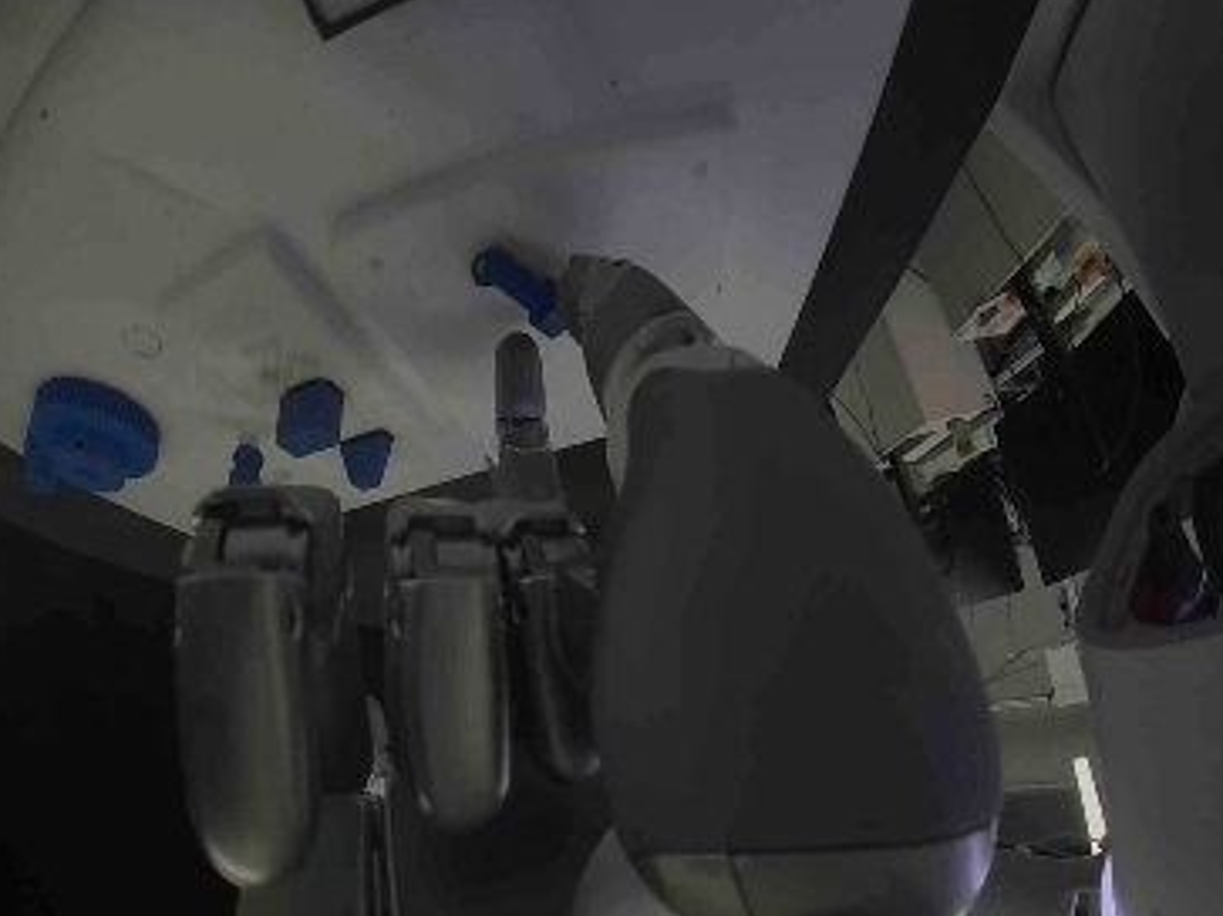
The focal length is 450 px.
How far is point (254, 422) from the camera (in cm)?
14.7
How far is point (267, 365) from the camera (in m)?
0.125
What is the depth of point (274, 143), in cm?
7.8
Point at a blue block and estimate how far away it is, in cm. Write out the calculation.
Pixel: (308, 415)
Endpoints: (309, 382), (309, 452)
Span in pixels = 452 - 382 = 70 px
True span: about 2.0 cm
Distance = focal length * true span / span in pixels = 450 * 2.0 / 70 = 12.9 cm
